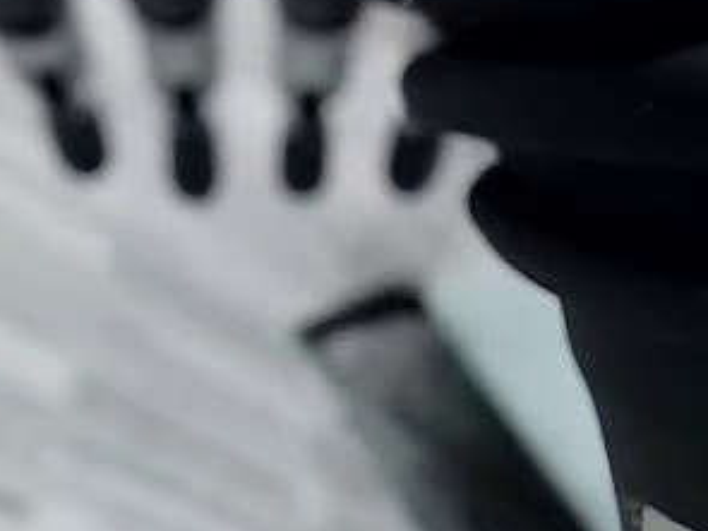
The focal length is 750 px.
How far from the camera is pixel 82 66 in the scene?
13.6cm

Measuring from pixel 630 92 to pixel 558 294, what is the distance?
27 mm

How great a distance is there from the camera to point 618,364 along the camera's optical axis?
8.9cm

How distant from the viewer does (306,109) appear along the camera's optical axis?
0.530ft

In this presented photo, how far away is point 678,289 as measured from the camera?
0.076 m

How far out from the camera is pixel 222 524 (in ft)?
1.537

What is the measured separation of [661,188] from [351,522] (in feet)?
1.699

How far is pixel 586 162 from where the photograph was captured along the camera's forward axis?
0.081 metres

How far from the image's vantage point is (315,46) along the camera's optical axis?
0.140 metres

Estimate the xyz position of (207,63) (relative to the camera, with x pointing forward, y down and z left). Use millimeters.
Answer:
(139, -37, 27)

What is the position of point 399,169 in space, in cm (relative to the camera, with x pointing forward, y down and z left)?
(18.6, -2.3, -1.1)

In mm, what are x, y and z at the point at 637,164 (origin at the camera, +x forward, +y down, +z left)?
(75, -9, -27)

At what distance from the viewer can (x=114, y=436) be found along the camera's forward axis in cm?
45.3

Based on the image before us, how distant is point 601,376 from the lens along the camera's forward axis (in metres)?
0.094
